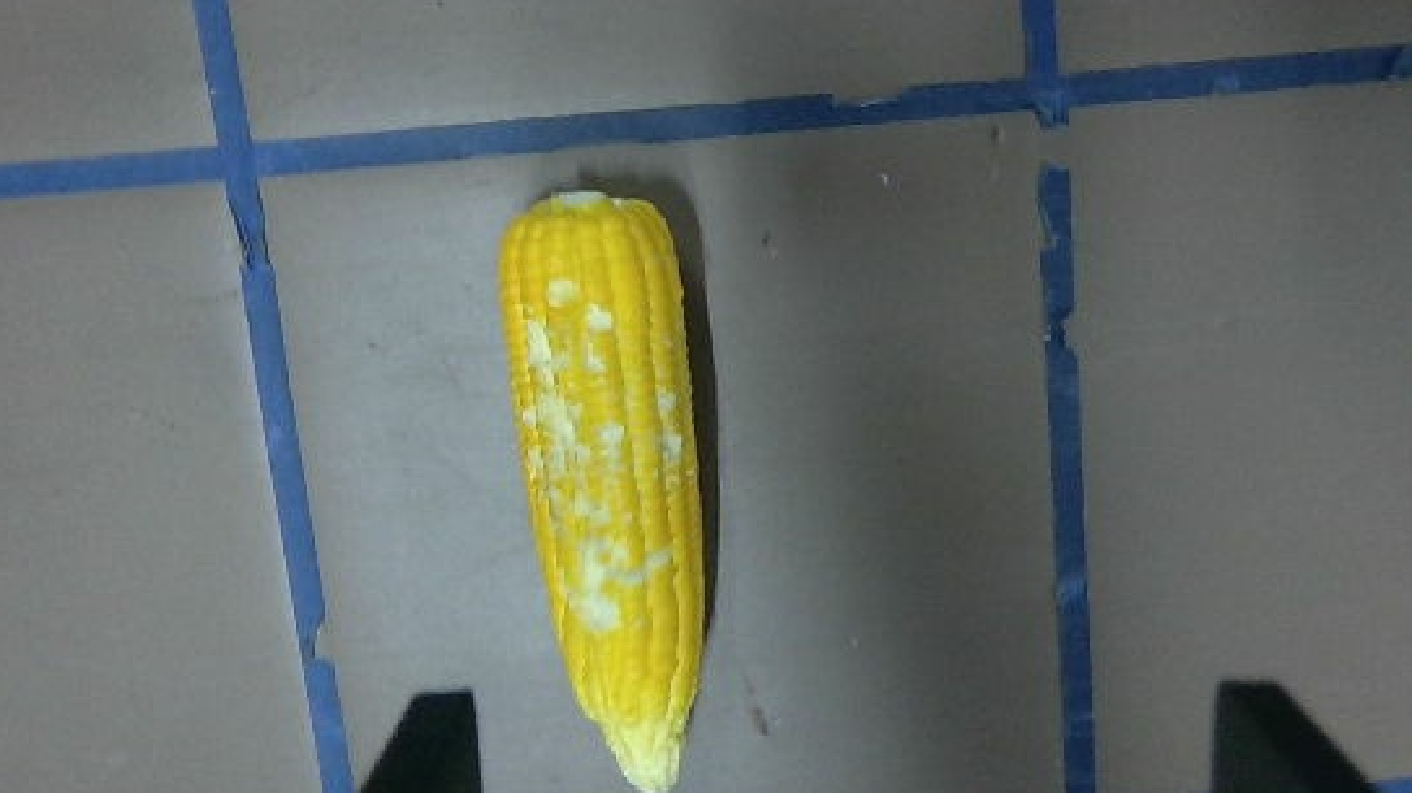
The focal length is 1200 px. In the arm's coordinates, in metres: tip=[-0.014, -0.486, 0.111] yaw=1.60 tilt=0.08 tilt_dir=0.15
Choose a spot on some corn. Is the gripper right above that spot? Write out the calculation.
Corn: pixel (588, 266)
Going straight down, the gripper lands at: (780, 367)
Gap right in the image: about -0.050 m
Gap up in the image: about 0.034 m
Image right, in the arm's axes = (cos(yaw), sin(yaw)) = (cos(1.60), sin(1.60)) = (-0.029, 1.000)
Image up, in the arm's axes = (-sin(yaw), cos(yaw)) = (-1.000, -0.029)
Move = gap right * image right + gap up * image up = -0.050 * (-0.029, 1.000) + 0.034 * (-1.000, -0.029) = (-0.033, -0.051) m
Target = tip + move = (-0.014, -0.486) + (-0.033, -0.051) = (-0.047, -0.537) m
Distance to move = sqrt((-0.033)^2 + (-0.051)^2) = 0.061 m
Lined up (within 0.02 m)? 0.061 >= 0.02, so no
